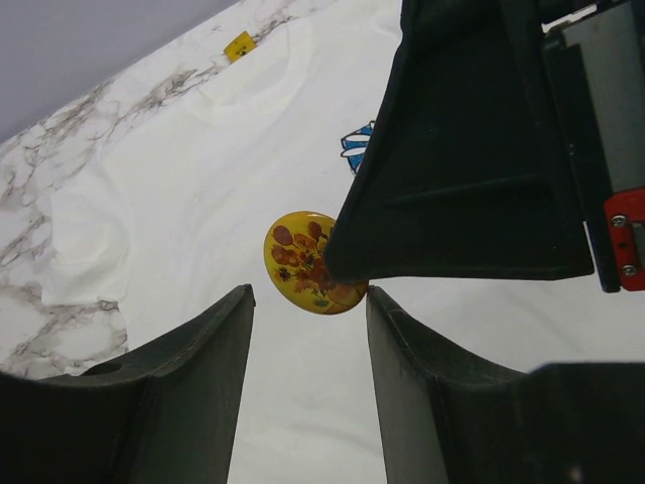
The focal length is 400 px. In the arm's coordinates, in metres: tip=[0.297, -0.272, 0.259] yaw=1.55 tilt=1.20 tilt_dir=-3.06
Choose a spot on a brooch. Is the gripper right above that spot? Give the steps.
Brooch: at (300, 260)
Where the gripper would land: (312, 299)
Gap right in the image ≈ -0.002 m
Gap up in the image ≈ 0.014 m
Image right, in the arm's axes = (cos(yaw), sin(yaw)) = (cos(1.55), sin(1.55)) = (0.021, 1.000)
Image up, in the arm's axes = (-sin(yaw), cos(yaw)) = (-1.000, 0.021)
Move = gap right × image right + gap up × image up = -0.002 × (0.021, 1.000) + 0.014 × (-1.000, 0.021) = (-0.014, -0.002) m
Goal = tip + move = (0.297, -0.272) + (-0.014, -0.002) = (0.283, -0.274) m
Length of the move = √((-0.014)² + (-0.002)²) = 0.014 m
Lined up (within 0.02 m)? 0.014 < 0.02, so yes
